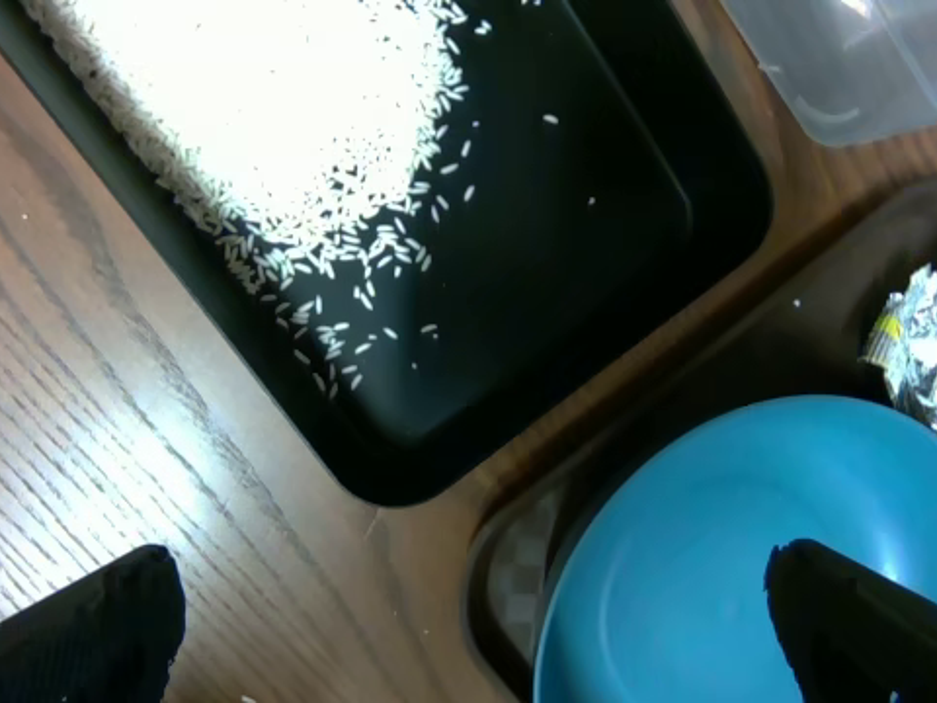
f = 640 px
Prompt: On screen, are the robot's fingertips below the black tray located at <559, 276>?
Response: yes

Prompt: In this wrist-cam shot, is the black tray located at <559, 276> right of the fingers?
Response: yes

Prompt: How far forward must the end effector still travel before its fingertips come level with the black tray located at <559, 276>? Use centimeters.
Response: 17.2

